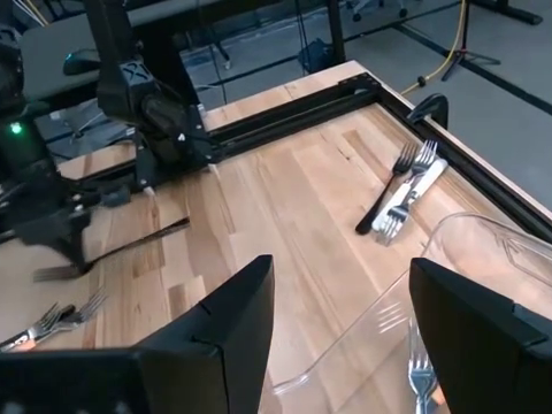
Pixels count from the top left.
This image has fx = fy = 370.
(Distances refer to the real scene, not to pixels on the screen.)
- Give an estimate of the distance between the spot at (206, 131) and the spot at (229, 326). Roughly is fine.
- About 63 cm
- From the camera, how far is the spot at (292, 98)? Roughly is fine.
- About 72 cm
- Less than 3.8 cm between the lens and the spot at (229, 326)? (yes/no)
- No
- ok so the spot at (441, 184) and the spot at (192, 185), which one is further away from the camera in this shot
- The spot at (192, 185)
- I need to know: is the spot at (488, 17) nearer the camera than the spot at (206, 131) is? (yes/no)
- No
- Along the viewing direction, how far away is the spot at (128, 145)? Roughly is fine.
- About 74 cm
